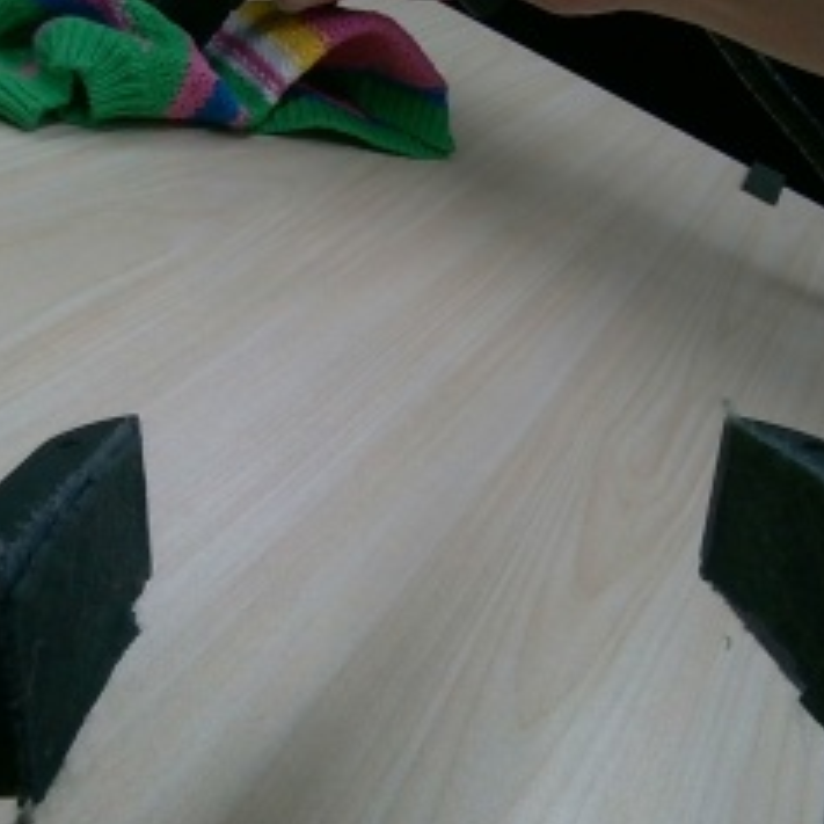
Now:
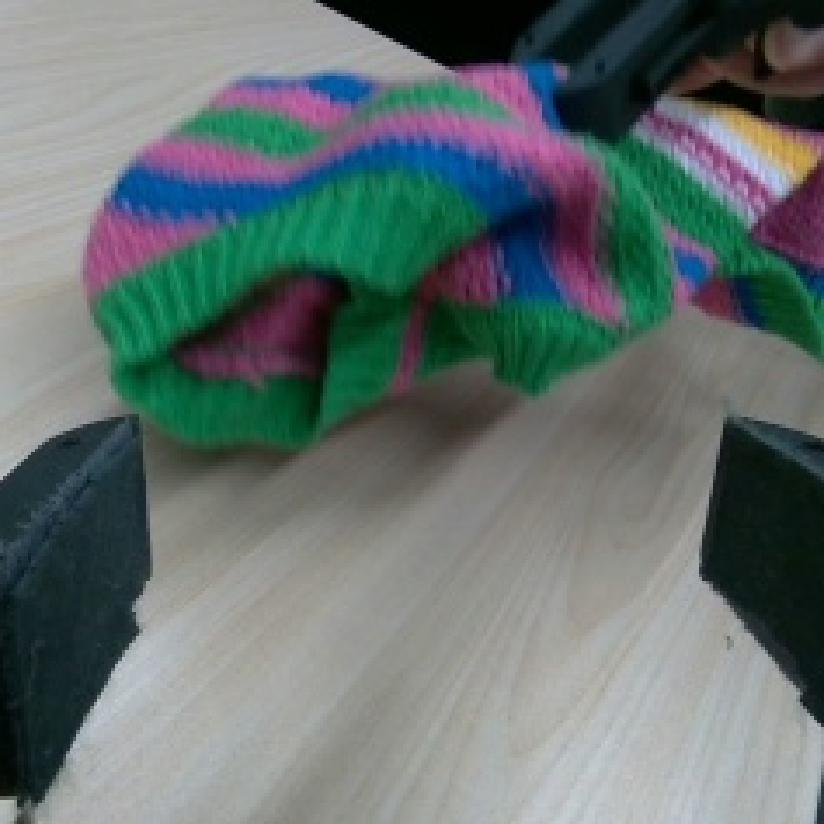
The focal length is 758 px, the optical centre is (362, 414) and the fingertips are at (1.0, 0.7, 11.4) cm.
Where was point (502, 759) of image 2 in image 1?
[509, 730]
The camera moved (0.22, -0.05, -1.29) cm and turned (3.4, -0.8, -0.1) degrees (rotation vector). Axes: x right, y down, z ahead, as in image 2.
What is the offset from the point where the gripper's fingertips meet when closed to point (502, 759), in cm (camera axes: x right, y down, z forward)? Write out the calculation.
In image 1: (509, 730)
Lens distortion: small
Corrected for the turn = (509, 730) rotated by (-3.4, 0.8, 0.1) degrees = (524, 785)
Disparity in y = 785 - 759 = 26 px
Pixels from centre = 785 - 414 = 371 px
Depth = (focal length * move down - pixels from centre * move ahead) / disparity = (758 * (-0.05) - 371 * (-1.29)) / 26 = (-37.9 - (-478.59)) / 26 = 440.69 / 26 = 16.9 cm
Right of the camera = (x - centre x) * depth / focal length = (502 - 362) * 16.9 / 758 = 3.1 cm
Down from the camera = (y - centre y) * depth / focal length = (759 - 414) * 16.9 / 758 = 7.7 cm
From the fingertips = (right, down, depth) - fingertips = (3.1, 7.7, 16.9) - (1.0, 0.7, 11.4) = (2.1, 7.0, 5.5) cm
Would the fingertips close on that exact spot? no
